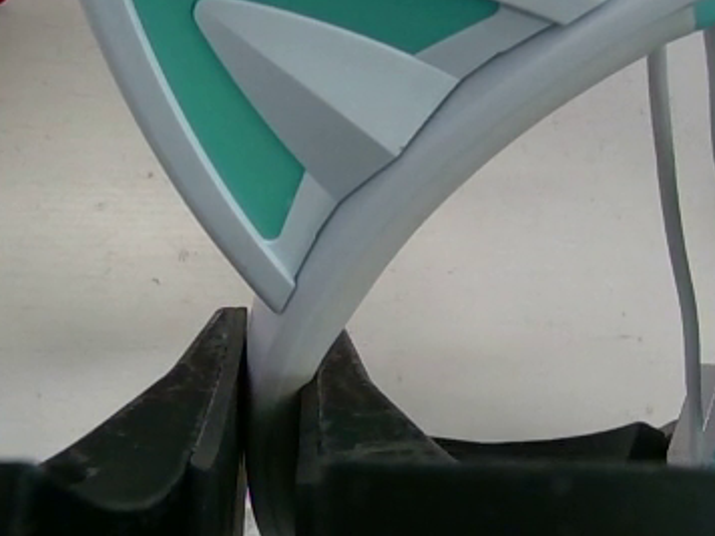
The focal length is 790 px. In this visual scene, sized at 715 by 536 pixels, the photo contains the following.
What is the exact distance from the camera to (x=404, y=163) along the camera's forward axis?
88 mm

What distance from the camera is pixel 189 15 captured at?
80 millimetres

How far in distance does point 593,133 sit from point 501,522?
0.537m

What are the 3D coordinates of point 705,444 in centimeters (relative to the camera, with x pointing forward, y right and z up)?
(25.1, 10.7, -5.4)

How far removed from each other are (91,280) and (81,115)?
3.32 inches

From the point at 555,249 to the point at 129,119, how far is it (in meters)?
0.280

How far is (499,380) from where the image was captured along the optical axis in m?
0.491

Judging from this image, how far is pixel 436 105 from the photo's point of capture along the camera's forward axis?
85 millimetres

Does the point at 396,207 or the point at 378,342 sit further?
the point at 378,342

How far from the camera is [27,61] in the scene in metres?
0.383

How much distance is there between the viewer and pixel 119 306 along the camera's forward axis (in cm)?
39.4

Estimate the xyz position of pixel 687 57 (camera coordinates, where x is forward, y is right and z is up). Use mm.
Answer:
(587, 243, 156)

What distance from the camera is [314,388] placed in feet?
0.337

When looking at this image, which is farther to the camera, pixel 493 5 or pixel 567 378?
pixel 567 378

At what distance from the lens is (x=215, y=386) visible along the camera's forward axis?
100mm

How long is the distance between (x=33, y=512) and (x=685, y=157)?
0.604 m

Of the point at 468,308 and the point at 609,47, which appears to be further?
the point at 468,308

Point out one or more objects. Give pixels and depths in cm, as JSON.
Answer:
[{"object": "cat ear", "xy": [288, 35], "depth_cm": 8.1}]
